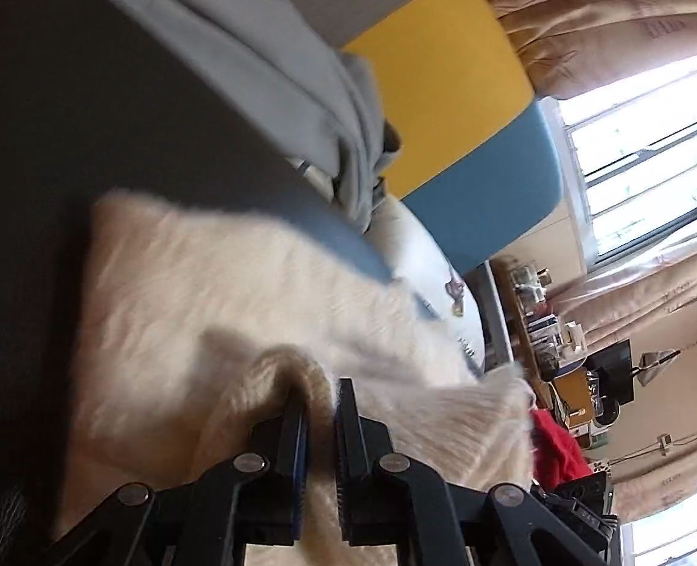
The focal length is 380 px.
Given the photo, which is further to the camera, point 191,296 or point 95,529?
point 191,296

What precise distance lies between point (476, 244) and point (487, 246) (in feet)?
0.15

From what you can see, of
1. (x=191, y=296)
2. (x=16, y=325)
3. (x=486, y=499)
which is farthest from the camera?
(x=191, y=296)

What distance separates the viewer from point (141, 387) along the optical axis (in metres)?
0.10

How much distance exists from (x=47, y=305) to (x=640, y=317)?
2.27 metres

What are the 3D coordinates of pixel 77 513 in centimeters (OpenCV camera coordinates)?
(-7.9, 7.0, 7.3)

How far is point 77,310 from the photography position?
0.11 meters

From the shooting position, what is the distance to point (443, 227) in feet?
3.32

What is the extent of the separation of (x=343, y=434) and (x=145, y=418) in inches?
2.50

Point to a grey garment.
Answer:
(268, 47)

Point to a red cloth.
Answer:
(560, 449)

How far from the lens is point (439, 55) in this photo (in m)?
0.72

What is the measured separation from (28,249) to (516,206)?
116.9 centimetres

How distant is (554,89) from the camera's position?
2.688 feet

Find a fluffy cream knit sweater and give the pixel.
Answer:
[219,291]

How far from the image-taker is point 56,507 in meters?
0.07

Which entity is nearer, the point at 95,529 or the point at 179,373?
the point at 95,529

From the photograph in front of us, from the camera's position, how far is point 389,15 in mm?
650

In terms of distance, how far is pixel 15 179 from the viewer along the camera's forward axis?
10.5cm

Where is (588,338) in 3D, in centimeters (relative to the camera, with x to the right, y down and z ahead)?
(124.3, 27.7, 162.4)
